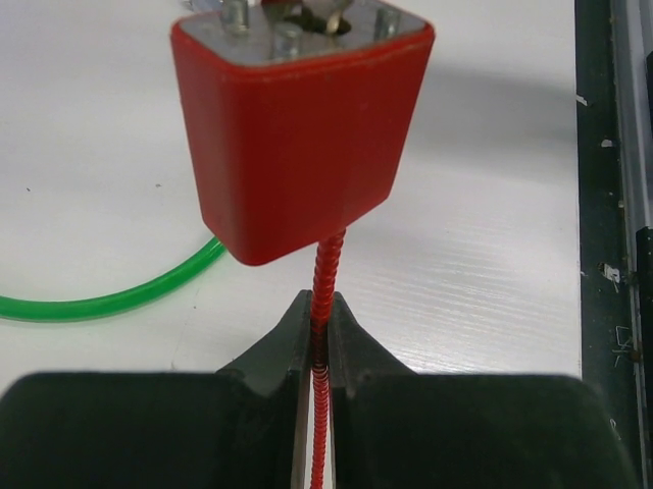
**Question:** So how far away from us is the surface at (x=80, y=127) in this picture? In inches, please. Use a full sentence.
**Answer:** The surface at (x=80, y=127) lies at roughly 11.9 inches from the camera.

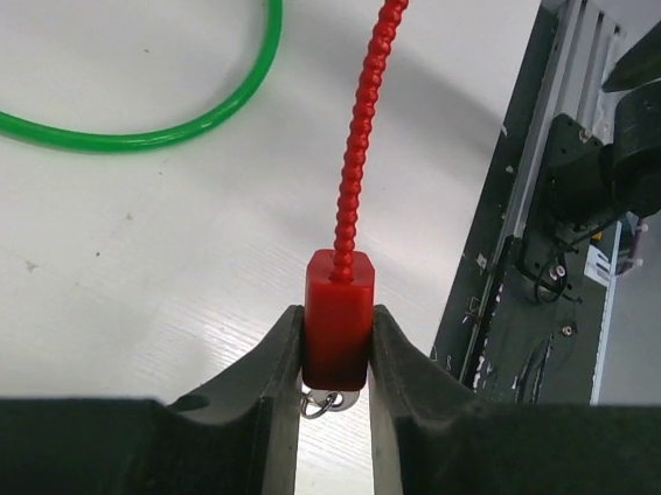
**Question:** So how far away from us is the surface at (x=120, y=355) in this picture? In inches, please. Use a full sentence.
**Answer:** The surface at (x=120, y=355) lies at roughly 10.7 inches from the camera.

